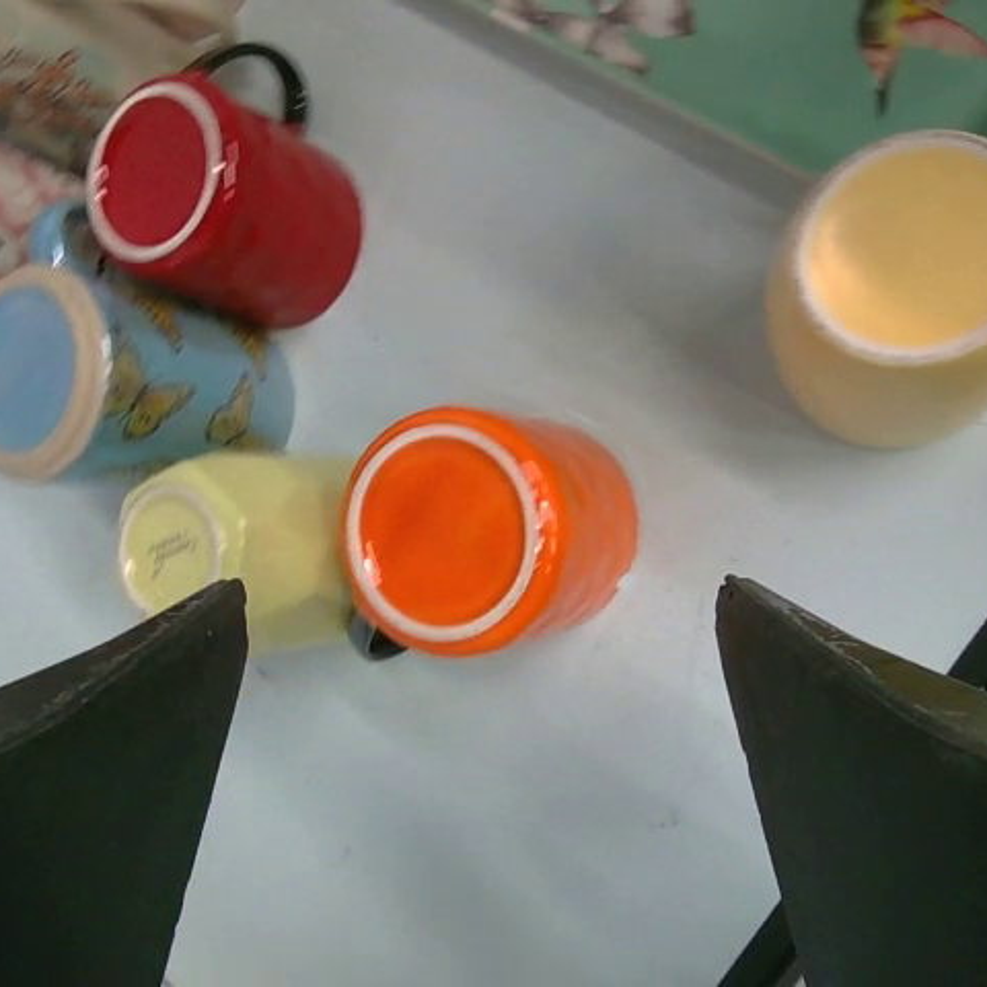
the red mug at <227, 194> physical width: 11 cm
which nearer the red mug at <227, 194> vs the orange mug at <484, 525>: The orange mug
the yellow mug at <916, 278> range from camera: 19 cm
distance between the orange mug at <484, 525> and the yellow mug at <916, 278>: 14 cm
